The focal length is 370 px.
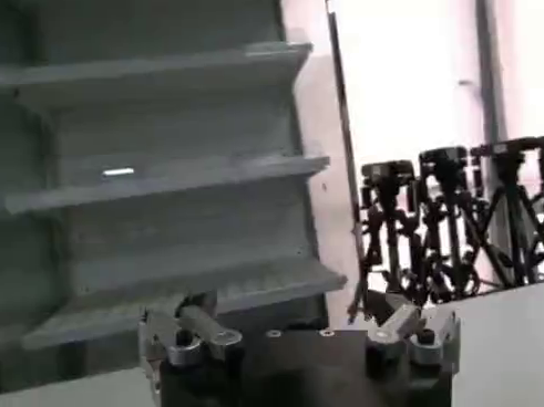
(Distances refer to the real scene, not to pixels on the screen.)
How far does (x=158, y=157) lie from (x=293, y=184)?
0.512 m

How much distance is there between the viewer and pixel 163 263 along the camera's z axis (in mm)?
1315

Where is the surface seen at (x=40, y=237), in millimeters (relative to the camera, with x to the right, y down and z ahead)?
(-744, 108, 1157)

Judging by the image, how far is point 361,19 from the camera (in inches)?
69.17

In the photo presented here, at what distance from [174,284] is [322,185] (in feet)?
2.255

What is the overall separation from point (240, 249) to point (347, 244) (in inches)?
17.14

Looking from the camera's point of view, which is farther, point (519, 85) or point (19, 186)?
point (519, 85)

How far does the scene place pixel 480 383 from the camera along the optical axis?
1.347 ft

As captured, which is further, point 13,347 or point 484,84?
point 484,84

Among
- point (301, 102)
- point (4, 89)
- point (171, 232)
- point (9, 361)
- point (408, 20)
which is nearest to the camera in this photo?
point (9, 361)

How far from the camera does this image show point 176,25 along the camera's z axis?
1390 millimetres

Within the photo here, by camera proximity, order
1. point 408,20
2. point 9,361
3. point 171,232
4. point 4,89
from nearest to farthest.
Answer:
1. point 9,361
2. point 4,89
3. point 171,232
4. point 408,20

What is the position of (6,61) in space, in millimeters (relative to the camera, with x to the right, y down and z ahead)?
(-892, -477, 1207)

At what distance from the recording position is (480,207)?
1.506 m

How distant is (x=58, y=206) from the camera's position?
37.43 inches

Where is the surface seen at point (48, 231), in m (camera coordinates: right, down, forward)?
(-0.746, 0.094, 1.202)

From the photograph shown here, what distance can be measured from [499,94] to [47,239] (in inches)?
85.64

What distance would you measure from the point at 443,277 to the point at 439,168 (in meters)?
0.394

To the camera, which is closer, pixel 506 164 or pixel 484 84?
pixel 506 164

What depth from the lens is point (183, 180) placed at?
100.6 cm

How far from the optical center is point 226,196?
1.361 meters

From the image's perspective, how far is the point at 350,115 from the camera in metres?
1.732

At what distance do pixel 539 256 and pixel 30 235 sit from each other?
177.4cm
